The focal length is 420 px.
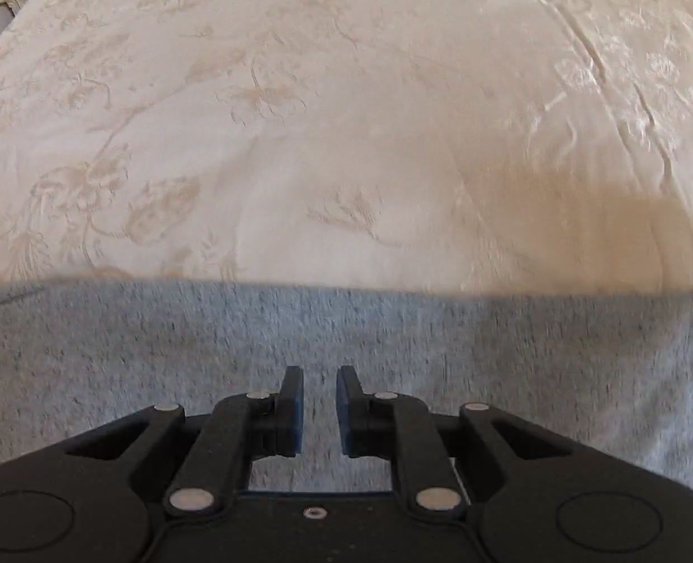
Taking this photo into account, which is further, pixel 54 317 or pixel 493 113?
pixel 493 113

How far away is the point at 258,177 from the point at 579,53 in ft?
1.19

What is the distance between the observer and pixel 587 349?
21.6cm

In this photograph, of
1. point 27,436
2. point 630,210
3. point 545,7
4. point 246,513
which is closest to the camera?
point 246,513

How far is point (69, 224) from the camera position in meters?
0.27

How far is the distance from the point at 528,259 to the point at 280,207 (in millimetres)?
159

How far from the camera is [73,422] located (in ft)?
0.66

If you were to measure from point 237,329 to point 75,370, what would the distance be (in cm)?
10.8

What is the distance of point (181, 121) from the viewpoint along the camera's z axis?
0.30 m

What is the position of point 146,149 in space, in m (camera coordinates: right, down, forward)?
(-0.157, -0.106, 0.295)

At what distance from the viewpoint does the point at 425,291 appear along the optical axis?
9.33 inches

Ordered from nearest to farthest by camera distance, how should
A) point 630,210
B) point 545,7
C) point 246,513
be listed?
point 246,513 < point 630,210 < point 545,7

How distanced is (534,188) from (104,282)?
29.0 centimetres

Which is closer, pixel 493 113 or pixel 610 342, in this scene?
pixel 610 342

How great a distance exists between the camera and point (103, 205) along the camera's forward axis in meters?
0.27

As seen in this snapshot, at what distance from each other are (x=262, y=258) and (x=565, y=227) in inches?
7.76

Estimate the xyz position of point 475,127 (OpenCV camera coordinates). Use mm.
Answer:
(98, -115, 291)

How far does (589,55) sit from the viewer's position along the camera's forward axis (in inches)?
13.71

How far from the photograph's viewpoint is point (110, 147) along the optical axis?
0.987 ft

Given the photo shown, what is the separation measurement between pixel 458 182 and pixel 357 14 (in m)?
0.24

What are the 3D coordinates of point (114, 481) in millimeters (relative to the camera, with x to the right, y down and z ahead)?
(-39, 34, 58)

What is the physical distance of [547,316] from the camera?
227 millimetres

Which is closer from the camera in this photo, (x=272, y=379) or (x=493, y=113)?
(x=272, y=379)
